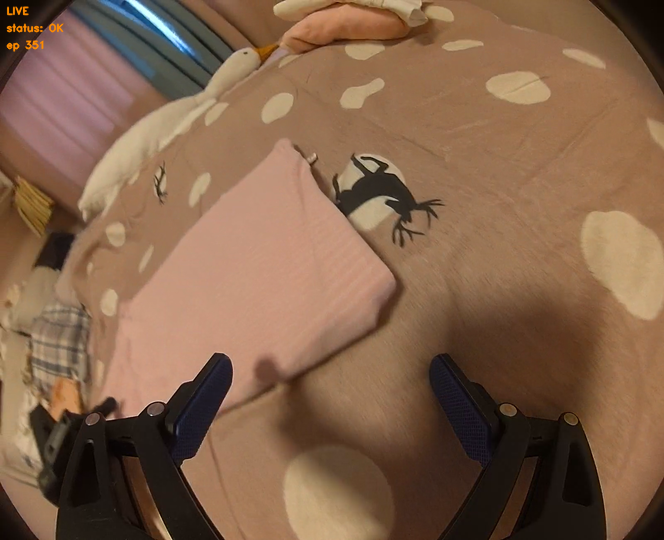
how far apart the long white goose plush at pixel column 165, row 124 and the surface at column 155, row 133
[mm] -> ~45mm
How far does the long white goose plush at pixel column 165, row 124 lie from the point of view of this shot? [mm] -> ~531mm
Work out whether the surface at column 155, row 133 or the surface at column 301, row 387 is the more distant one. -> the surface at column 155, row 133
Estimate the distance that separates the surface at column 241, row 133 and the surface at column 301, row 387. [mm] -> ~436mm
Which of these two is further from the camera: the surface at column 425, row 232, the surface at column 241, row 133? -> the surface at column 241, row 133
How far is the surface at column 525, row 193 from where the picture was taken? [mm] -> ~108mm
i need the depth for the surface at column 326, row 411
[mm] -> ~120mm
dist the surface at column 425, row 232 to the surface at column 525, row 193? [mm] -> ~68mm
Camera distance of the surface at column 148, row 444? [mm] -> ~47mm
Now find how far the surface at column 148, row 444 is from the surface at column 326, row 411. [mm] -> ~90mm
